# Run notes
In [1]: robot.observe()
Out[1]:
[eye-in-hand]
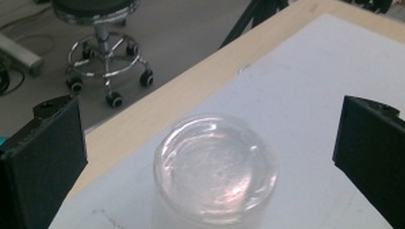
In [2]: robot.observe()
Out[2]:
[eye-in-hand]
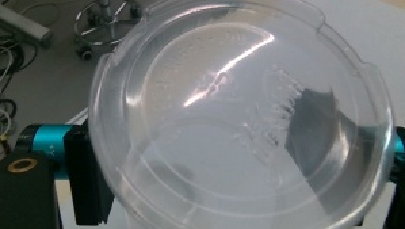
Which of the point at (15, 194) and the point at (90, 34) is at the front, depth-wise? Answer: the point at (15, 194)
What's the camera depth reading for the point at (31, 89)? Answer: approx. 1.244m
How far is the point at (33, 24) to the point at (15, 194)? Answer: approx. 1.597m
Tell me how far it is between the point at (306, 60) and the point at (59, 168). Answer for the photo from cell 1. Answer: approx. 0.461m
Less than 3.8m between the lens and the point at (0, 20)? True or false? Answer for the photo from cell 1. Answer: true
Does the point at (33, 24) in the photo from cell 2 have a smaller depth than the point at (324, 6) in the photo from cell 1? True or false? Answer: false
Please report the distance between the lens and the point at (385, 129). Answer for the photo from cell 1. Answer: approx. 0.083m
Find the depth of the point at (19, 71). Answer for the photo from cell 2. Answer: approx. 1.298m
